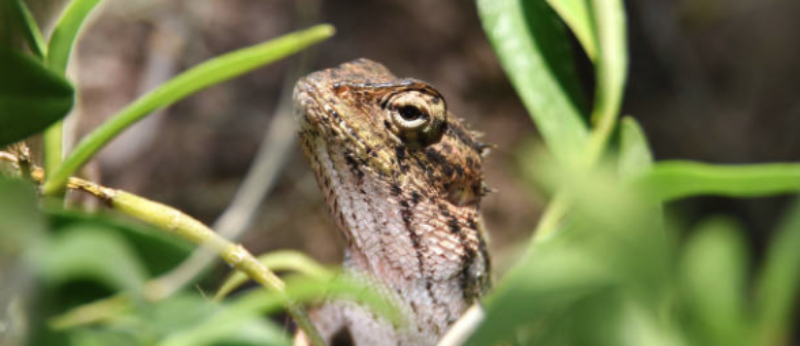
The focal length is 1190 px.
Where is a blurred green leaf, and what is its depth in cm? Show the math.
Location: (182, 90)
Edge pixels: (44, 185), (327, 25)
Apparent span = sqrt((327 - 44)^2 + (185 - 25)^2) = 325 px
True span ≈ 4.0 cm
Distance from the camera = focal length * true span / apparent span = 1190 * 4.0 / 325 = 14.6 cm
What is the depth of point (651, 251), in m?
0.110
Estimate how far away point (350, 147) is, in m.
0.207
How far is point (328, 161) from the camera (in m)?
0.208
